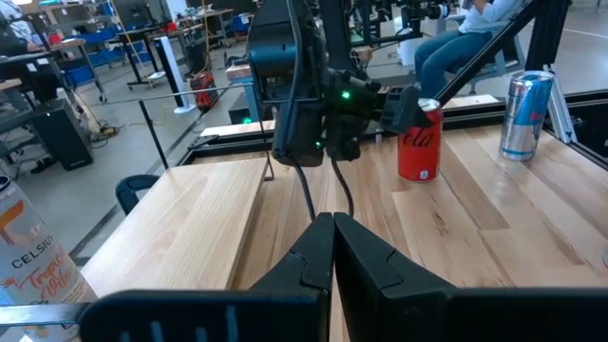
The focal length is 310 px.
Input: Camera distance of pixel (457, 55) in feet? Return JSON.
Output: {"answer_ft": 7.4}
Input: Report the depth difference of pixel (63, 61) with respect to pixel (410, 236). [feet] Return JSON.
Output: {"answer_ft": 12.4}
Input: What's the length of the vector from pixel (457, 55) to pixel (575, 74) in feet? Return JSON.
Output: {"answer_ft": 4.7}
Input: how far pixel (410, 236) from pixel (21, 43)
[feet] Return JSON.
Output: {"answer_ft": 16.0}
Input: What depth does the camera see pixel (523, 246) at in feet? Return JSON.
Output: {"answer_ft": 1.2}
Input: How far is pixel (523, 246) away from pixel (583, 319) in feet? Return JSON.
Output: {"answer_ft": 1.3}
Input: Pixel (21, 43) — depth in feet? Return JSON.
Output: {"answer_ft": 11.5}
